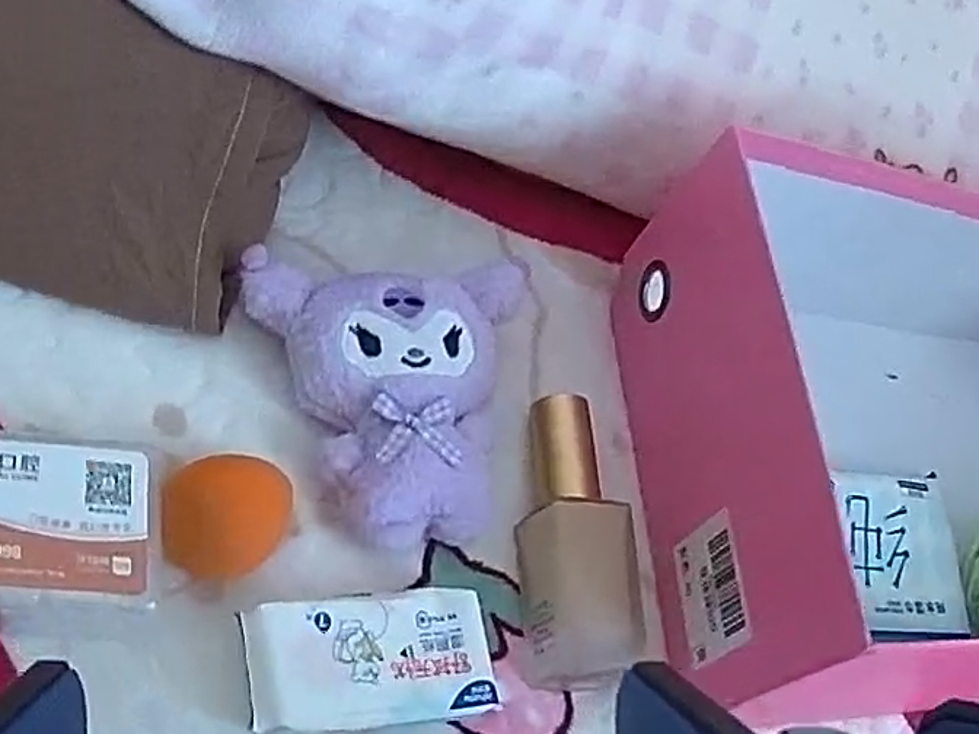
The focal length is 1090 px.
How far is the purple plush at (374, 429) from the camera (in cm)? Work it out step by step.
Actual size ≈ 9.6 cm
Opposite edges: (368, 539), (384, 275)
Size in the image = √((384 − 368)² + (539 − 275)²) = 264 px
Depth = focal length × actual size / size in the image = 1090 × 9.6 / 264 = 39.6 cm
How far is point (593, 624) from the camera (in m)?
0.368
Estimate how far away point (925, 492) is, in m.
0.444
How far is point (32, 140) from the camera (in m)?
0.352
